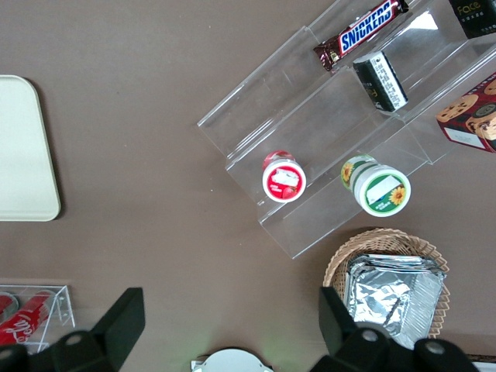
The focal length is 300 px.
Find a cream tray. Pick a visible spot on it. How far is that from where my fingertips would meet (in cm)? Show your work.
Where the fingertips would meet: pixel (232, 289), depth ~ 15.5 cm
Cream tray: pixel (23, 148), depth ~ 53.9 cm
Forward = object depth - fingertip depth = 53.9 - 15.5 = 38.4 cm
Right of the fingertips ~ -40.6 cm
Down from the fingertips ~ -12.3 cm
Distance = sqrt(forward**2 + right**2 + down**2) = sqrt(38.4**2 + (-40.6)**2 + (-12.3)**2) = 57.2 cm
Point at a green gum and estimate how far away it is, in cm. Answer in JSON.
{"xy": [380, 187], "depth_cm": 31.3}
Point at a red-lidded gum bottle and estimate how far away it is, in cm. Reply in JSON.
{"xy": [284, 177], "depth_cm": 37.5}
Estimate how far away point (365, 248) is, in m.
0.56
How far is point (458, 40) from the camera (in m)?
0.47
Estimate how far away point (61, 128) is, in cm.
52.9
